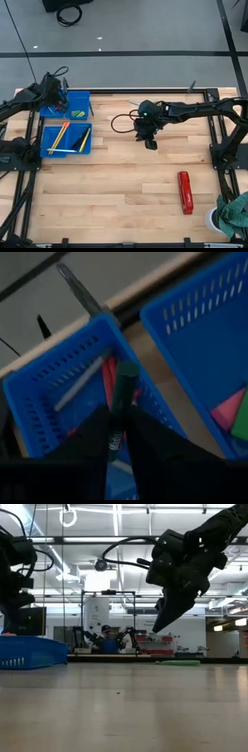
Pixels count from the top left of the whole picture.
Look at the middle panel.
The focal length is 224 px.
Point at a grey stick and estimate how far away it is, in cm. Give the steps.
Pixel: (82, 379)
Edge pixels: (55, 411), (110, 349)
Size in the image = √((110 - 55)² + (411 - 349)²) = 83 px
Actual size ≈ 8.5 cm
Depth = focal length · actual size / size in the image = 224 · 8.5 / 83 = 22.9 cm
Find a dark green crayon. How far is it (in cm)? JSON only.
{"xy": [121, 401], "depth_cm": 9.0}
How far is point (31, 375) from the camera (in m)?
0.201
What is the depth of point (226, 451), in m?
0.138
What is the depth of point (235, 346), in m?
0.196
